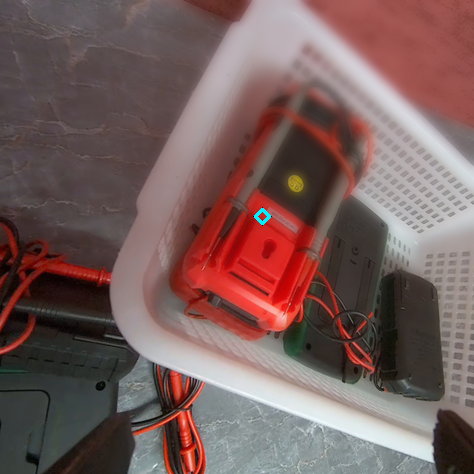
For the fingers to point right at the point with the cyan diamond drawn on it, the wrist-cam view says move up.
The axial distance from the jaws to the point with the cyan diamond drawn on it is 13 cm.
